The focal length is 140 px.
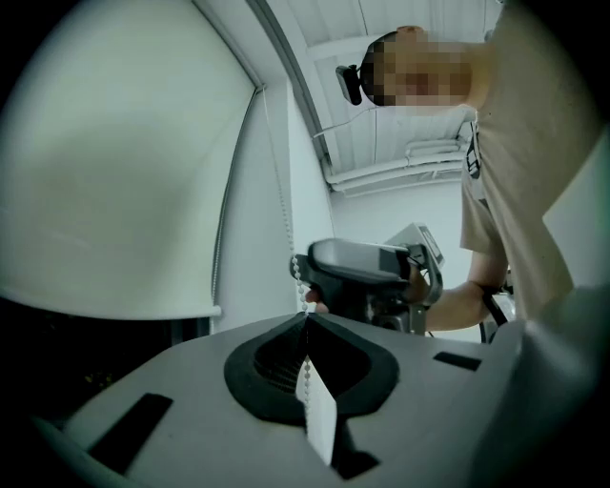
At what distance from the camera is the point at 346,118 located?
119.9cm

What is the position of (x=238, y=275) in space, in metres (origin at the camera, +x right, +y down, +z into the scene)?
(-0.147, 0.072, 0.299)

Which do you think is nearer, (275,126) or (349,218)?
(275,126)

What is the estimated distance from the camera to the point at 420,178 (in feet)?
5.40

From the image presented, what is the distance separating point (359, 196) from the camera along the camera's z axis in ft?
6.32

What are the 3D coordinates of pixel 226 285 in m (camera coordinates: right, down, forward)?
(-0.183, 0.097, 0.304)

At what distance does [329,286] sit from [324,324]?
58mm

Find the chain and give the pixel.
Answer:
(280, 192)

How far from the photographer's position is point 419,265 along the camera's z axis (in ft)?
0.42

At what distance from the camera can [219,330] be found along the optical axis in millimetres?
278

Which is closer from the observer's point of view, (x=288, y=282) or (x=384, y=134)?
(x=288, y=282)

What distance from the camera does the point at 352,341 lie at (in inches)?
2.55

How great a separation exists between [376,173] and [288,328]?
1.92 m

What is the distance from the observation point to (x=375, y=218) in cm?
178.1

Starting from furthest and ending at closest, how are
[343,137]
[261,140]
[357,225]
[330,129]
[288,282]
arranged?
[357,225] → [343,137] → [330,129] → [261,140] → [288,282]

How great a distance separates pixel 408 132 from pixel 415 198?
0.87 meters

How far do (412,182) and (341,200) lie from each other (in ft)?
3.51

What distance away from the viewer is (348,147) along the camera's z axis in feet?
5.14
